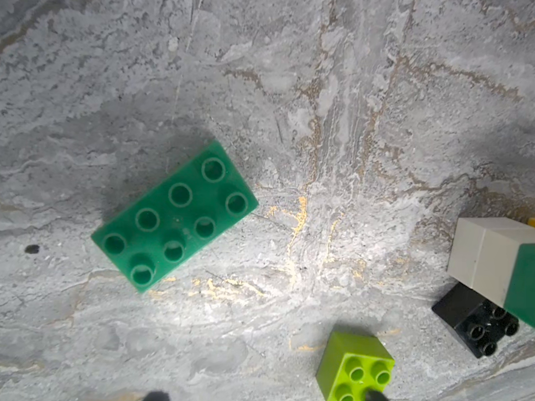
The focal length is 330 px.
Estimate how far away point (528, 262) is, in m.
0.147
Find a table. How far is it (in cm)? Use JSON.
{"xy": [261, 74], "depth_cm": 14.5}
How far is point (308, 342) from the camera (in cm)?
19.1
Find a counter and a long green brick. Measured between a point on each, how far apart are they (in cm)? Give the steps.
Counter: pixel (6, 100), depth ≈ 13.0 cm
Long green brick: pixel (175, 215), depth ≈ 13.7 cm
Offset in the image plane ≈ 7.8 cm
Depth offset = 13.7 - 13.0 = 0.7 cm
Straight-line distance = √(offset in the image plane² + depth offset²) = √(7.8² + 0.7²) = 7.8 cm
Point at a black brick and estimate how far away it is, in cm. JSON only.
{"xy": [476, 321], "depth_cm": 18.4}
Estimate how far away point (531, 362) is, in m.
0.232
